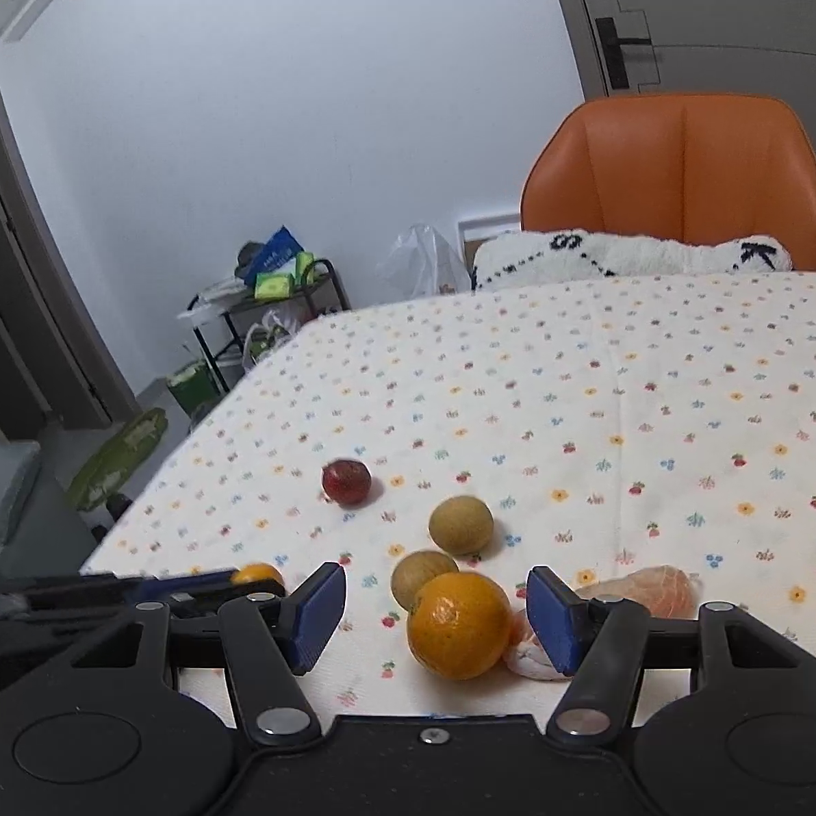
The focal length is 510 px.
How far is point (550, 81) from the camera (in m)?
1.199
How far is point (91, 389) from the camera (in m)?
2.349
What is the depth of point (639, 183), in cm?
63.7
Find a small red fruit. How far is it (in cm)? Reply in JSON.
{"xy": [345, 480], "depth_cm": 26.0}
